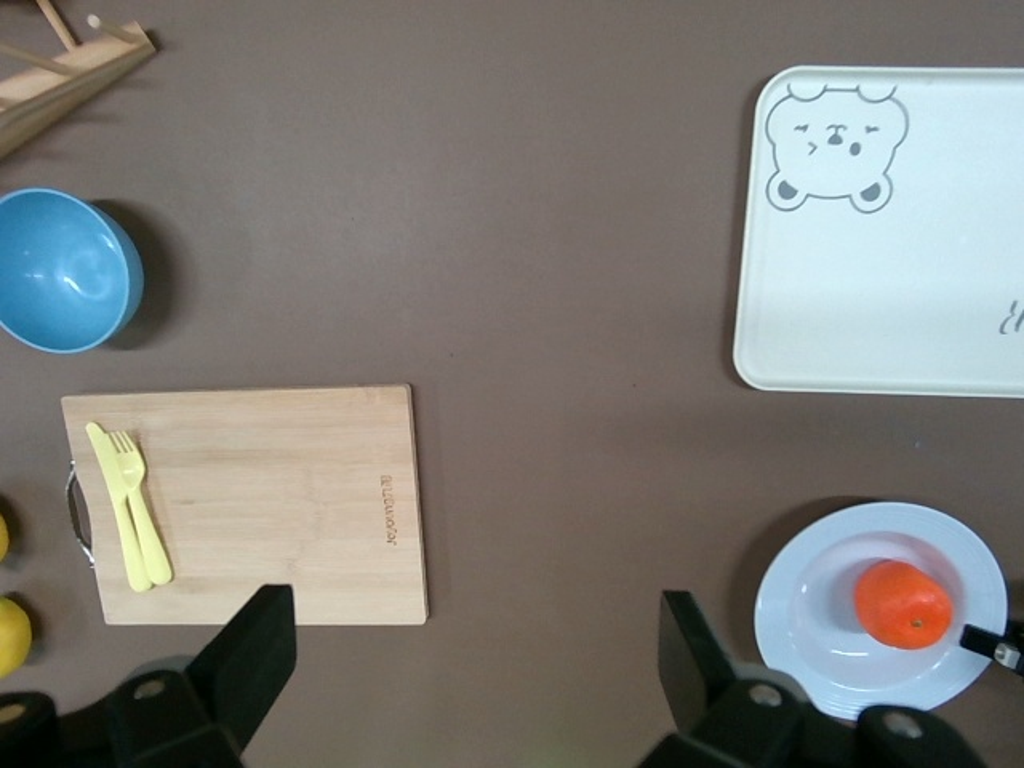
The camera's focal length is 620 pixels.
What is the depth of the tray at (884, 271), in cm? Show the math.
True size ≈ 26.9 cm
Edge pixels: (878, 393), (881, 70)
Apparent size = √((881 - 878)² + (393 - 70)²) = 323 px
Depth = focal length · true size / apparent size = 620 · 26.9 / 323 = 51.6 cm
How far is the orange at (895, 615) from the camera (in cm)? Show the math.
True size ≈ 7.3 cm
Edge pixels: (878, 641), (924, 573)
Apparent size = √((924 - 878)² + (641 - 573)²) = 82 px
Depth = focal length · true size / apparent size = 620 · 7.3 / 82 = 55.2 cm
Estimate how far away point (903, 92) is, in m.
0.500
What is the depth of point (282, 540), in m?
0.594
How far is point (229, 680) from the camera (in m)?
0.118
